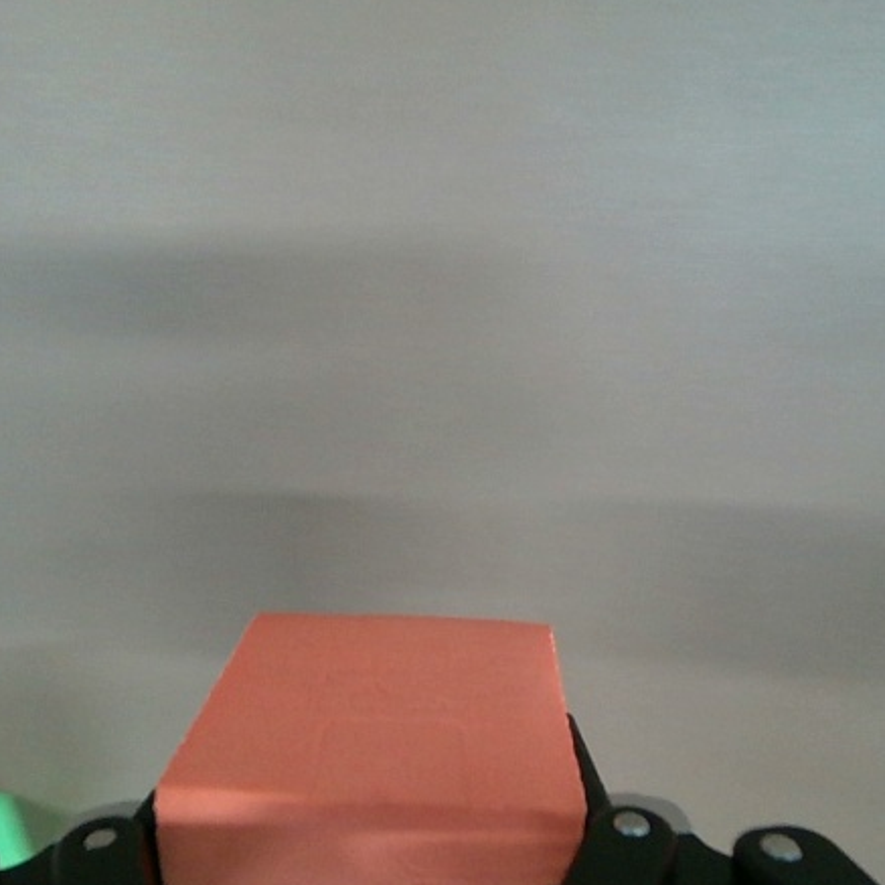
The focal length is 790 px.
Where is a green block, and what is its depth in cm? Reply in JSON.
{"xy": [11, 823], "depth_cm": 33.3}
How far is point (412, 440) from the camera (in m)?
0.278
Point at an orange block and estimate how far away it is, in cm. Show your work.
Pixel: (369, 782)
Edge pixels: (163, 779), (578, 779)
Apparent size = 578 - 163 = 415 px
Real size: about 6.5 cm
Depth = focal length * real size / apparent size = 790 * 6.5 / 415 = 12.4 cm
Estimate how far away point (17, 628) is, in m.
0.310
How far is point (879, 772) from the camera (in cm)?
30.3
